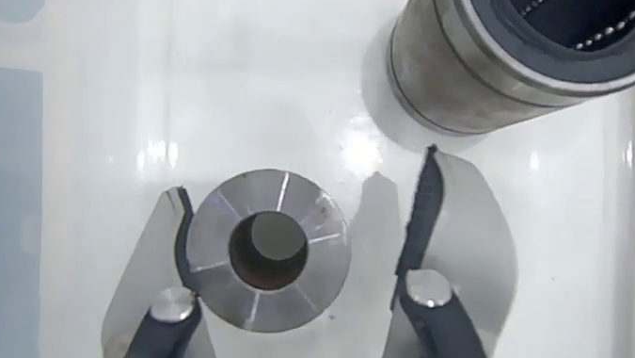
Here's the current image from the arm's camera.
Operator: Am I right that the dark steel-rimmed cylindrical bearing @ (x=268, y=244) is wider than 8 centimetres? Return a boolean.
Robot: False
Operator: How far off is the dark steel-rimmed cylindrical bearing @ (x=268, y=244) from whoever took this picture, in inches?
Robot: Roughly 4 inches.
